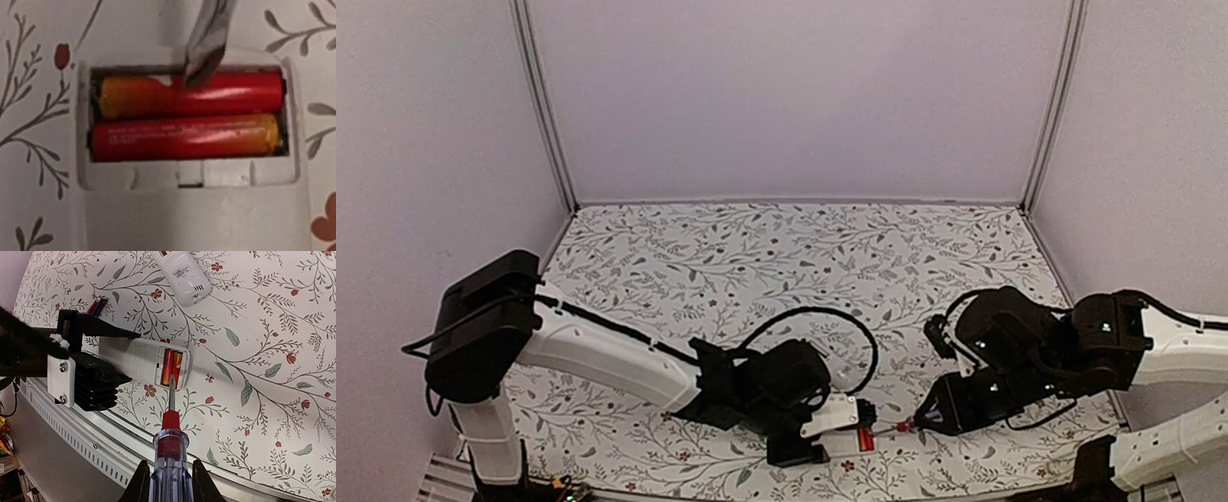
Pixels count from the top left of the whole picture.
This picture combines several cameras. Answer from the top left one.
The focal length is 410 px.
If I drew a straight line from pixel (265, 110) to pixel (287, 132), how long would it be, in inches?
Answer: 0.3in
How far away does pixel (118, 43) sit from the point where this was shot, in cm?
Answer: 11.8cm
